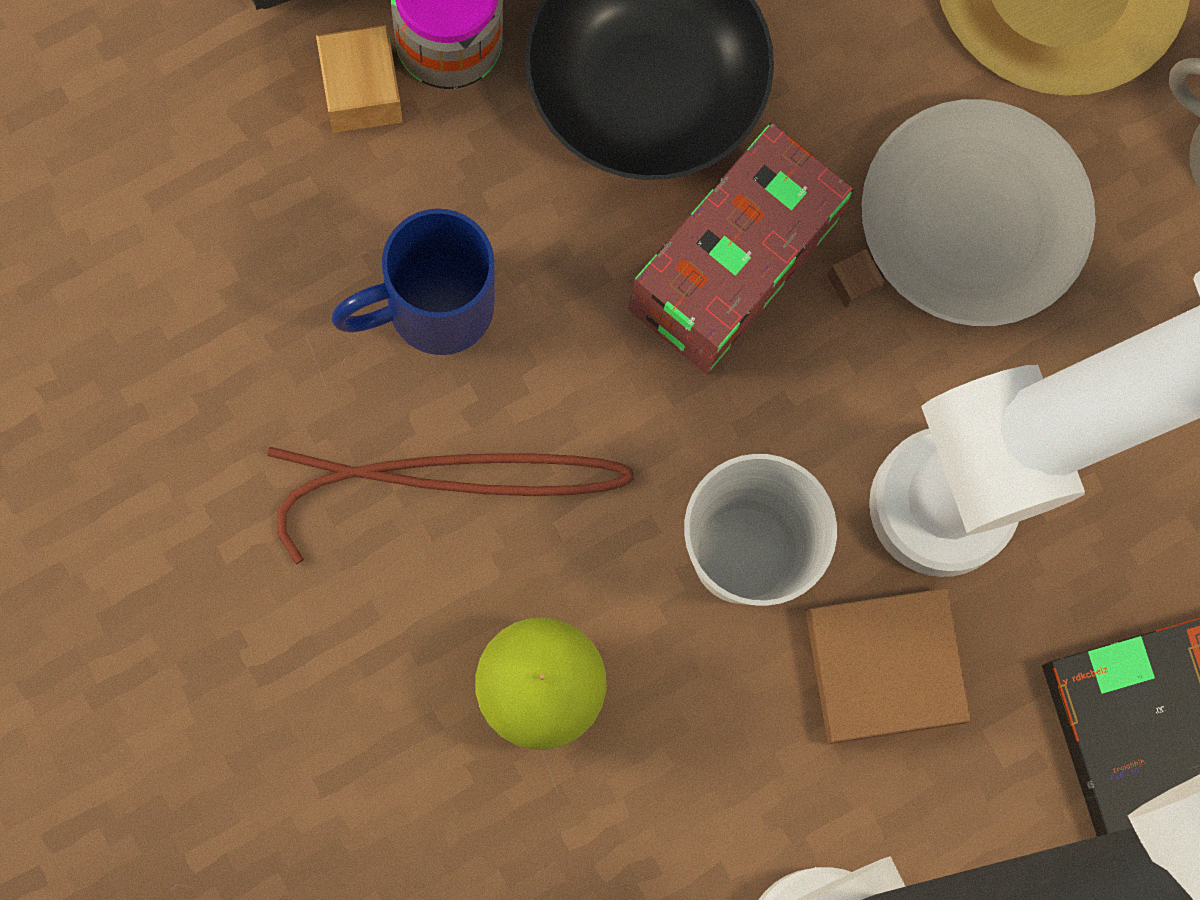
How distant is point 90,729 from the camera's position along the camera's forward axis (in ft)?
4.833

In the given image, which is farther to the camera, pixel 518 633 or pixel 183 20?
pixel 183 20

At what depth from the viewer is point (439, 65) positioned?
151.0cm

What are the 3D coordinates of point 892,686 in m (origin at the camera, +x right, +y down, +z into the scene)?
(0.179, 0.144, 1.477)

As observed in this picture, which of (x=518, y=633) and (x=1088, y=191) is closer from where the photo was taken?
(x=518, y=633)

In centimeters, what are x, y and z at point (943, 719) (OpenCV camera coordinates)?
(20.9, 16.4, 147.5)

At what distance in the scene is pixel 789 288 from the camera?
1544 mm

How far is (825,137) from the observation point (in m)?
1.564

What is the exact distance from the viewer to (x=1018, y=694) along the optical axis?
4.928ft

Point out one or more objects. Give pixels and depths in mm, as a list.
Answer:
- cup (760, 530): 1510 mm
- block (359, 78): 1511 mm

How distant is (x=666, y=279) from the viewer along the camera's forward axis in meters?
1.462

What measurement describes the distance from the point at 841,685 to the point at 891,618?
5.2cm

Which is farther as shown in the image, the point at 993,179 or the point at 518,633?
the point at 993,179

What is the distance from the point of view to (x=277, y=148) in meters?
1.546

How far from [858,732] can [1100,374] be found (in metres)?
0.319

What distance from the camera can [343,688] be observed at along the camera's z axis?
1.484 m

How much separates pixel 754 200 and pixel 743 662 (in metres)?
0.285

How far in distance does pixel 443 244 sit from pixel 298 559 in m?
0.215
